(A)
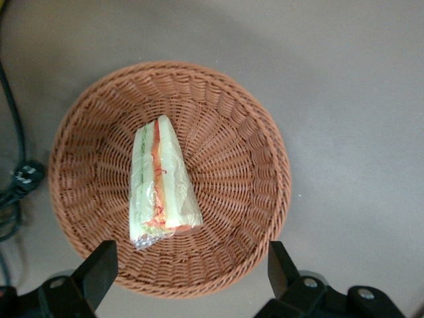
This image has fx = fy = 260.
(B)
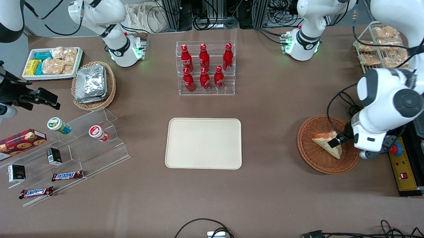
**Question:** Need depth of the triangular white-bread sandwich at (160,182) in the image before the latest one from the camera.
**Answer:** roughly 10.2 in

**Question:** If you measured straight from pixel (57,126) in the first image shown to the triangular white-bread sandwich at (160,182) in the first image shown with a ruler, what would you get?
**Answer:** roughly 8.1 in

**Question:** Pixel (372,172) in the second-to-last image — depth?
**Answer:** roughly 13.7 in

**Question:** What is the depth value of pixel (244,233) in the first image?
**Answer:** roughly 13.4 in

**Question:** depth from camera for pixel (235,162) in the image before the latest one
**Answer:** roughly 13.3 in

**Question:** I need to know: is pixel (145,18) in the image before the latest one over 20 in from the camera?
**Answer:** no

